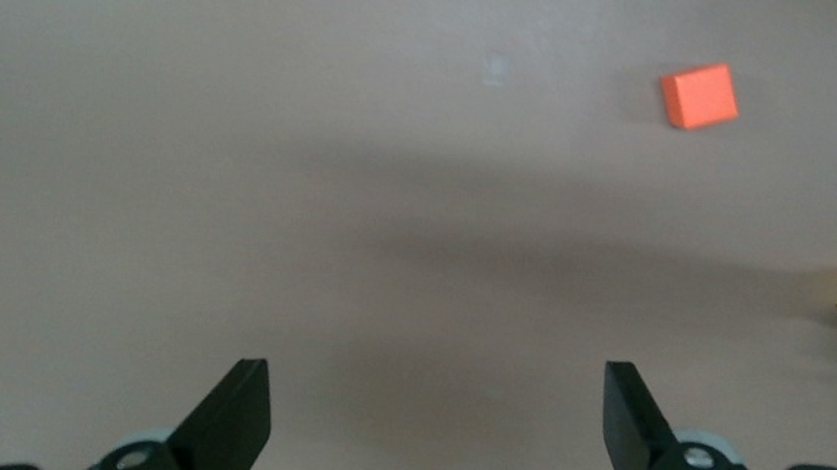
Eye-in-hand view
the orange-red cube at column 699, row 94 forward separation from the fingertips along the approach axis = 0.360 meters
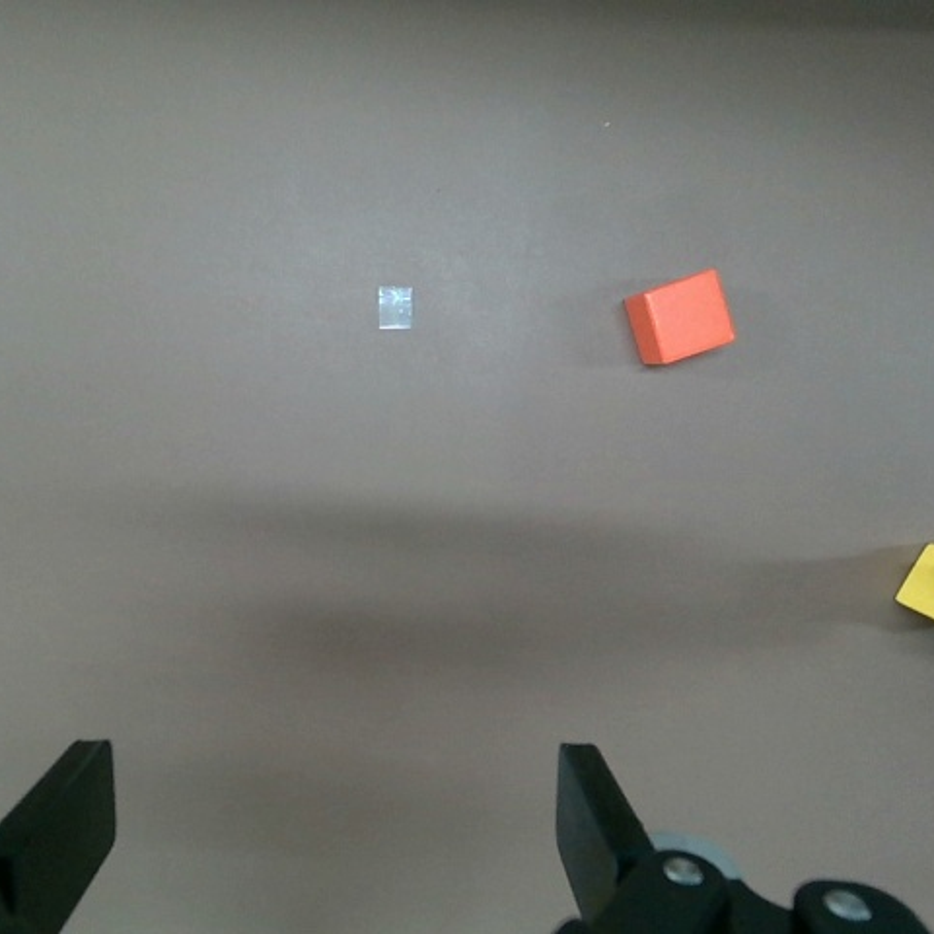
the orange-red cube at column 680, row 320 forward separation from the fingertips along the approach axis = 0.339 meters
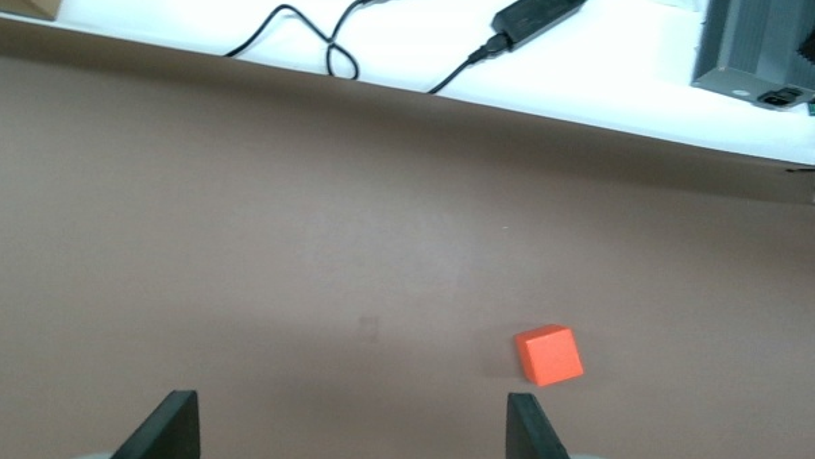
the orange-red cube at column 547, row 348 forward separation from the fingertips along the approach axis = 0.364 meters
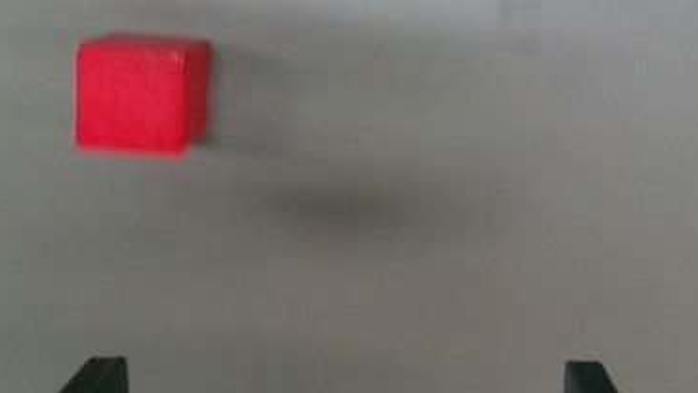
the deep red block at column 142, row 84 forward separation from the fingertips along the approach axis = 0.179 meters
